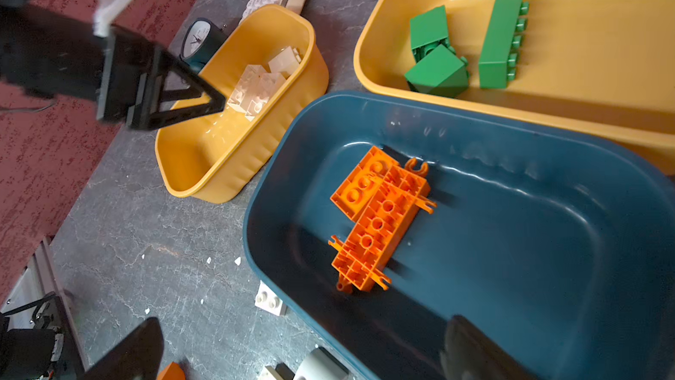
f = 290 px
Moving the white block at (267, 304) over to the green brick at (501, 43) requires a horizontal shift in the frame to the right.
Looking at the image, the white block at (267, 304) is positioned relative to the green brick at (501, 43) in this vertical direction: down.
